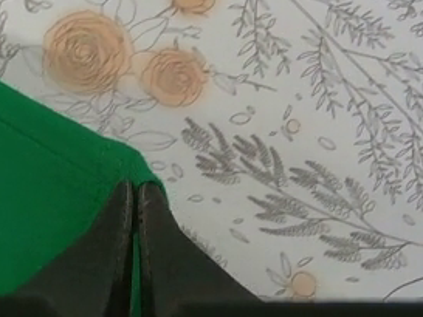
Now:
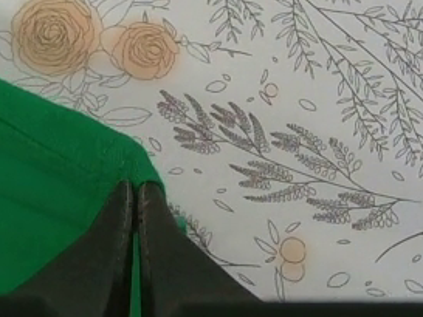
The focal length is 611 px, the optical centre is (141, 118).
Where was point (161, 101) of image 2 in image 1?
[186, 128]
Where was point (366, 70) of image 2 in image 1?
[385, 114]
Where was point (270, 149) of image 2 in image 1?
[288, 184]
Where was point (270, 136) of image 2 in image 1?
[289, 172]
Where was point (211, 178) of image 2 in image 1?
[229, 208]
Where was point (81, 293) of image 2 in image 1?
on the gripper
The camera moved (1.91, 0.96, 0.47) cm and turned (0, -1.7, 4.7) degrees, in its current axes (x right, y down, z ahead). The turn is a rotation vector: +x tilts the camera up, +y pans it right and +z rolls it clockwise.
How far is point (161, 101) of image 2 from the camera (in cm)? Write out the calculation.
Same point in image 1: (186, 128)
Lens distortion: small
Corrected for the turn = (186, 128) rotated by (0, 1.7, -4.7) degrees = (205, 124)
Shift in x = 205 - 161 = 44 px
Pixels from centre = 205 - 141 = 64 px
Depth = (focal length × move right - pixels from centre × move ahead) / shift = (611 × 1.91 - 64 × 0.47) / 44 = (1167.01 - 30.08) / 44 = 1136.93 / 44 = 25.8 cm
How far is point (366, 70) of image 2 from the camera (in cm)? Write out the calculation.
Same point in image 1: (385, 114)
Lens distortion: small
Corrected for the turn = (385, 114) rotated by (0, 1.7, -4.7) degrees = (405, 93)
Shift in x = 405 - 366 = 39 px
Pixels from centre = 405 - 141 = 264 px
Depth = (focal length × move right - pixels from centre × move ahead) / shift = (611 × 1.91 - 264 × 0.47) / 39 = (1167.01 - 124.08) / 39 = 1042.93 / 39 = 26.7 cm
